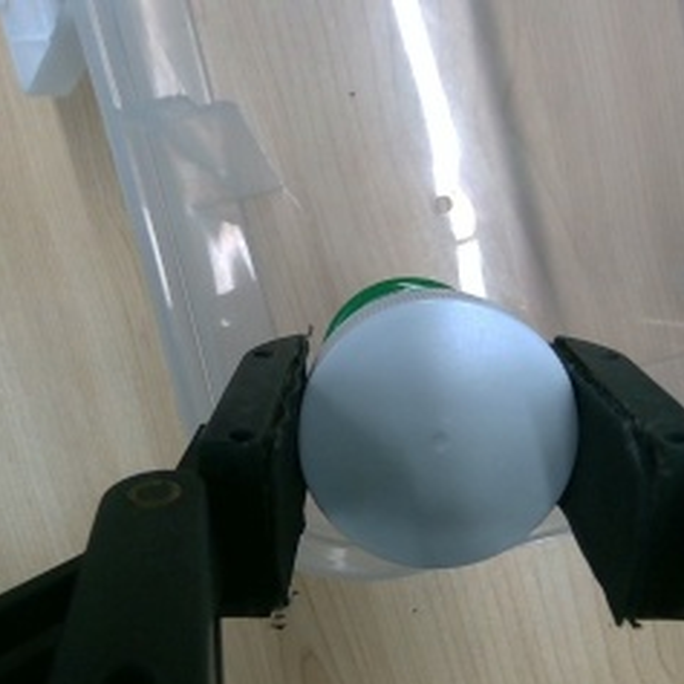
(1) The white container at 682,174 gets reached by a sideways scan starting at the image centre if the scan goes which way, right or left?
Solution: Right
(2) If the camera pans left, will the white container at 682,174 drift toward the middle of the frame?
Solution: No
